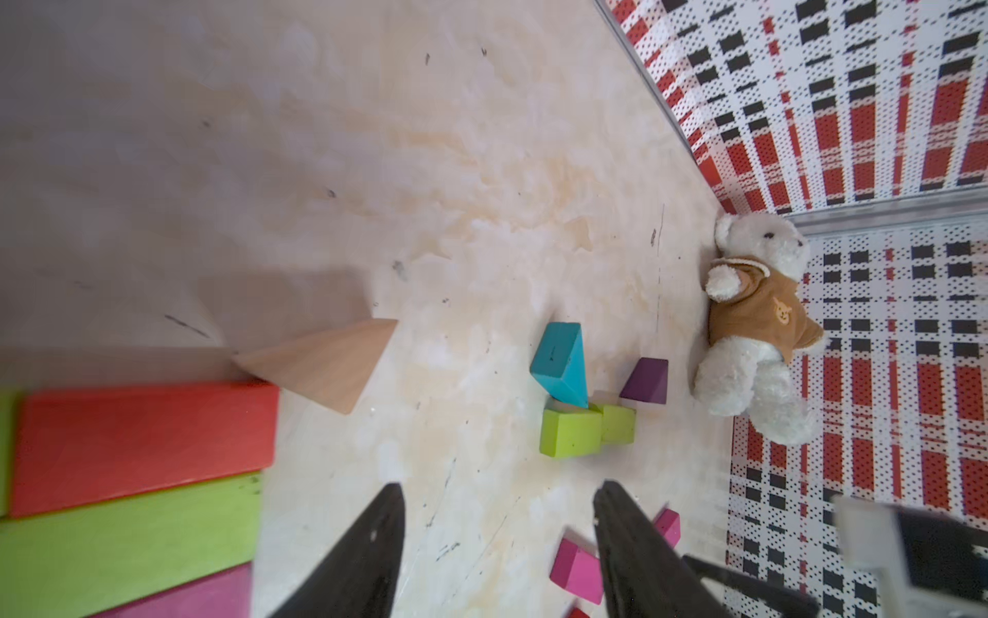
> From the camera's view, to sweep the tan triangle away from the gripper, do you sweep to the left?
Yes.
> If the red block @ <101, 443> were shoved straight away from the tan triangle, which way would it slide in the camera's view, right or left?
Left.
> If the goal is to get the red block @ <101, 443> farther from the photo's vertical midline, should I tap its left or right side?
Right.
